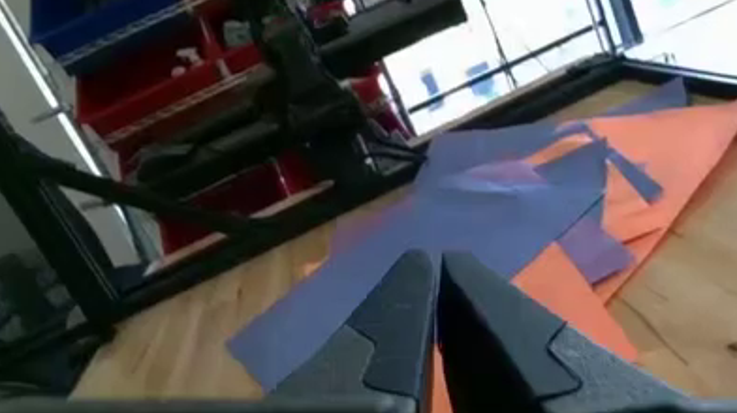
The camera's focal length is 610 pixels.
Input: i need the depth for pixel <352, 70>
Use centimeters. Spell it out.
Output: One hundred eleven centimetres
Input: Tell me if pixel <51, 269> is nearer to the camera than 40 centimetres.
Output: No
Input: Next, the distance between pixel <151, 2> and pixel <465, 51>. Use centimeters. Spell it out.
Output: One hundred sixty-eight centimetres
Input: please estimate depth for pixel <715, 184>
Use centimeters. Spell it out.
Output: Forty-five centimetres
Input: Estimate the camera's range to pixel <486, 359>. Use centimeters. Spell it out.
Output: Seven centimetres
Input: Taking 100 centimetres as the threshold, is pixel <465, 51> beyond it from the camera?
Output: Yes
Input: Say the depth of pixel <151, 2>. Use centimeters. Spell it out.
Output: Two hundred thirty-eight centimetres
